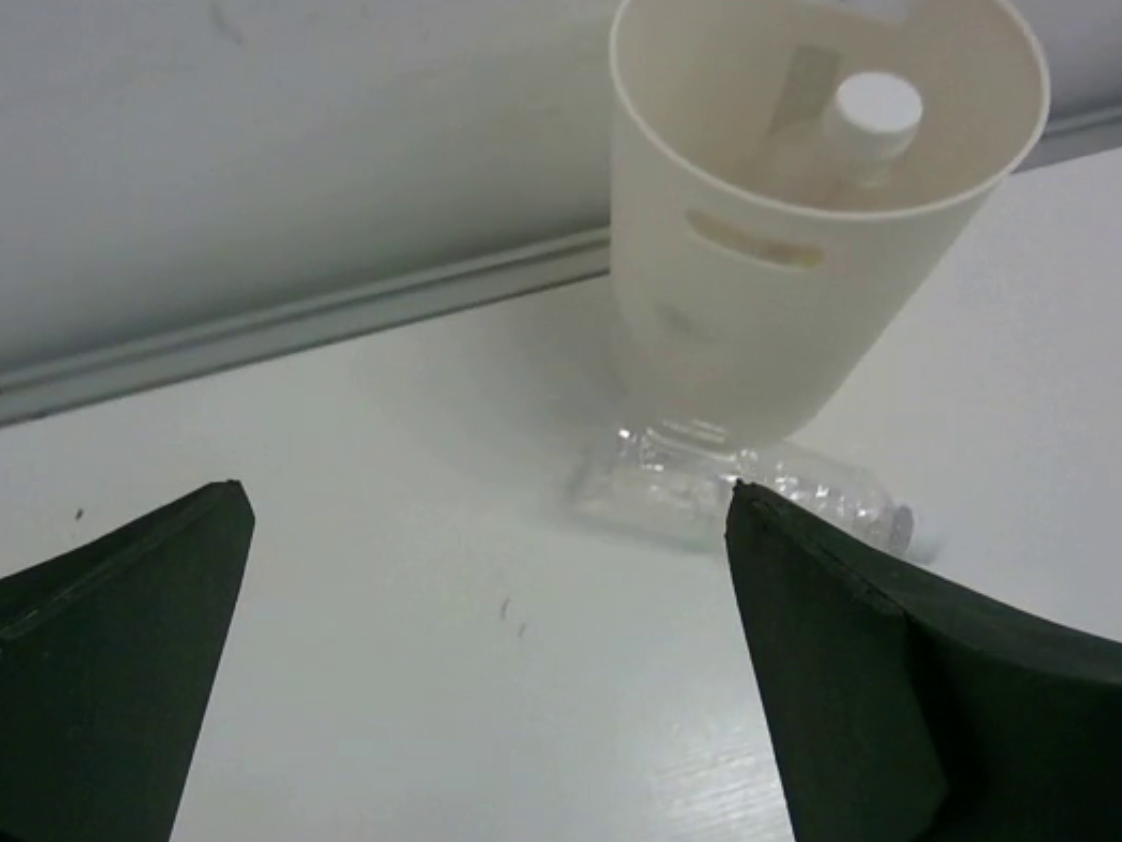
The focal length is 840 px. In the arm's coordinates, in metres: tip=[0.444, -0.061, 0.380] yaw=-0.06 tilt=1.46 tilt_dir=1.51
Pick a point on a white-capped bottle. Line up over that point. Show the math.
White-capped bottle: pixel (836, 161)
Going straight down, the gripper lands at: (535, 805)
Error right in the picture ≈ 0.152 m
Error up in the picture ≈ 0.238 m
Picture right, in the arm's axes = (cos(yaw), sin(yaw)) = (cos(-0.06), sin(-0.06)) = (0.998, -0.060)
Picture up, in the arm's axes = (-sin(yaw), cos(yaw)) = (0.060, 0.998)
Move = error right × picture right + error up × picture up = 0.152 × (0.998, -0.060) + 0.238 × (0.060, 0.998) = (0.166, 0.228) m
Goal = tip + move = (0.444, -0.061) + (0.166, 0.228) = (0.610, 0.167) m
Length of the move = √(0.166² + 0.228²) = 0.282 m
Lined up before moving (within 0.02 m)? 0.282 ≥ 0.02, so no
